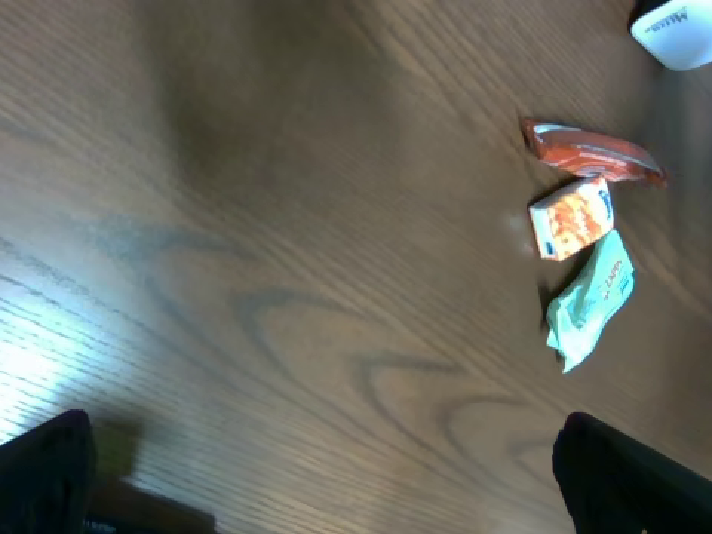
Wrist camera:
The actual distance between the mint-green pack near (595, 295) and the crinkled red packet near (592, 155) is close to 132 mm.
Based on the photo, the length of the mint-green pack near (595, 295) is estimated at 111 mm.
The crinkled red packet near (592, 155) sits 417 mm from the camera.
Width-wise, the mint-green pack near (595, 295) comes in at 50 mm.
